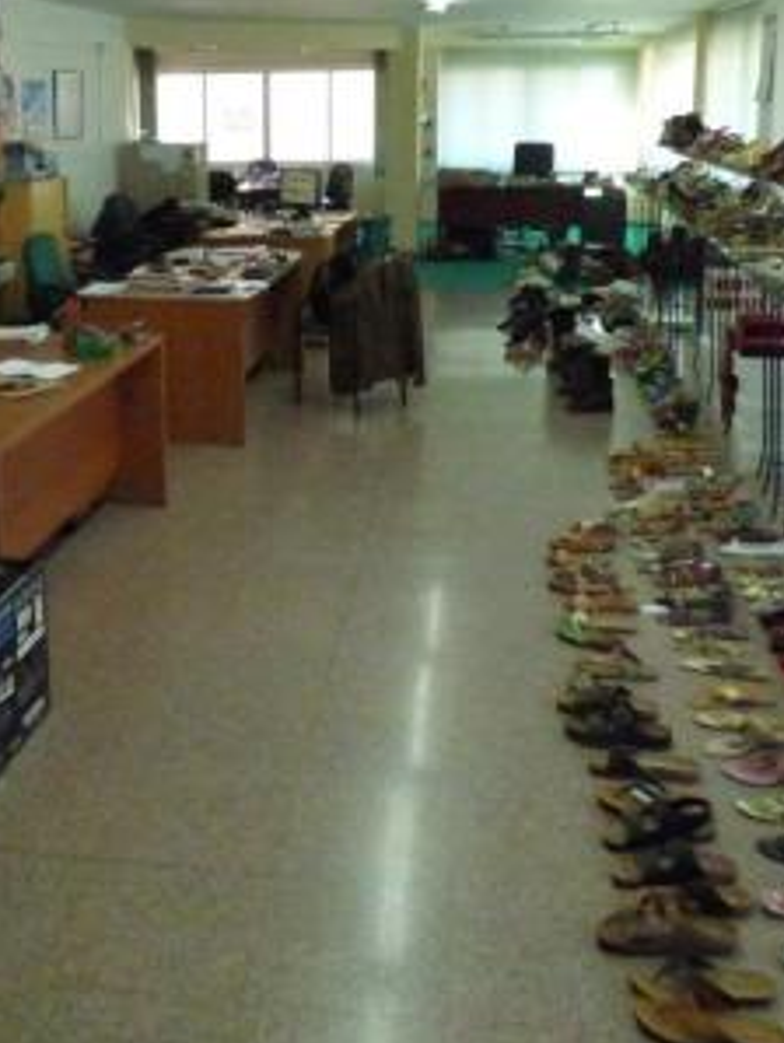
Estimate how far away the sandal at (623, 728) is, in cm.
336.3
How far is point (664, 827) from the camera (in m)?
2.889
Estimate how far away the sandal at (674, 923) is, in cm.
249.4
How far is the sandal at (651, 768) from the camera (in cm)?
317.8
